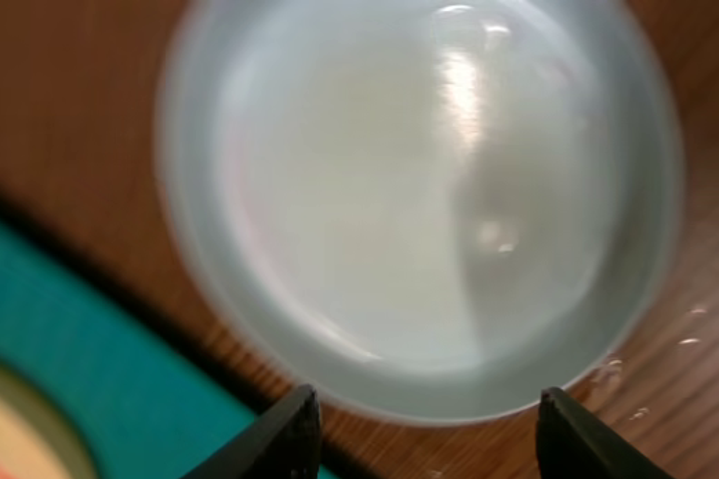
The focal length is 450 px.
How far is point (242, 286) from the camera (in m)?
0.223
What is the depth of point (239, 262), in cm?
21.9
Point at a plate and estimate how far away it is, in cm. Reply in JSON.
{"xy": [424, 195], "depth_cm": 18.6}
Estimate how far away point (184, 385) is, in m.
0.263
